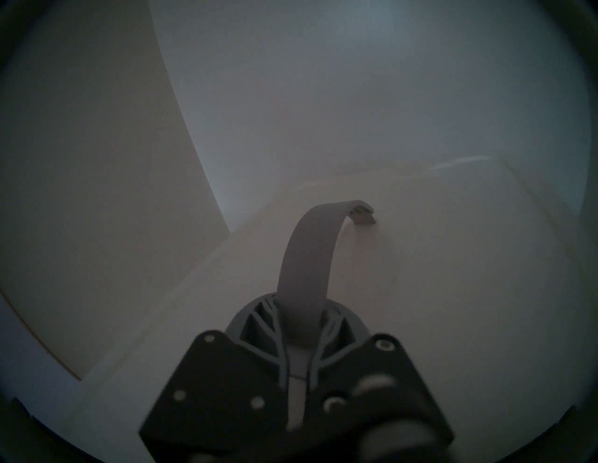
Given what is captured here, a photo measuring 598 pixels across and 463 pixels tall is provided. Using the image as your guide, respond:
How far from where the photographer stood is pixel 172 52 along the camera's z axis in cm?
44.8

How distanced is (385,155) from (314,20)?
29.2 cm

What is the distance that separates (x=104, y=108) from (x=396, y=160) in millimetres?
581

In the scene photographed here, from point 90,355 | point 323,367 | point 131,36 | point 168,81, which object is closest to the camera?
point 323,367

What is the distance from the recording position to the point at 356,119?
1.435 ft

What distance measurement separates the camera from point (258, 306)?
4.16 inches

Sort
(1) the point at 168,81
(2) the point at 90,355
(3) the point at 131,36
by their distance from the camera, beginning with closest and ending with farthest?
(2) the point at 90,355 < (3) the point at 131,36 < (1) the point at 168,81

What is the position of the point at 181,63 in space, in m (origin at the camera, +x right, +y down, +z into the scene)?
(-0.268, -0.385, 0.459)

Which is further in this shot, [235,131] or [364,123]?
[235,131]

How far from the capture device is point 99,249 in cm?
35.1

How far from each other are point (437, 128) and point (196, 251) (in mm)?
612

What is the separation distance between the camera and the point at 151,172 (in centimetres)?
45.6

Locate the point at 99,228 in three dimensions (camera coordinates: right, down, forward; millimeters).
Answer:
(-347, -3, 352)

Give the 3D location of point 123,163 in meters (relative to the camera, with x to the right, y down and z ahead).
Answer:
(-0.335, -0.130, 0.395)

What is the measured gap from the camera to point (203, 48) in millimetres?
430

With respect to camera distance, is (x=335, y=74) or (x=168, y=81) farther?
(x=168, y=81)

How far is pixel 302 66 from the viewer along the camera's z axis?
1.338 feet

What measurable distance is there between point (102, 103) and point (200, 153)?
0.260 m

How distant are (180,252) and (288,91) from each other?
43.4 centimetres

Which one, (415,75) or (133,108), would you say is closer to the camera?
(415,75)

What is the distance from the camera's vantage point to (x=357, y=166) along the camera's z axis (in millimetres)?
488

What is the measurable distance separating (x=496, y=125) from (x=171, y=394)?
0.572 metres

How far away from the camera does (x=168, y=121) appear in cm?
49.2
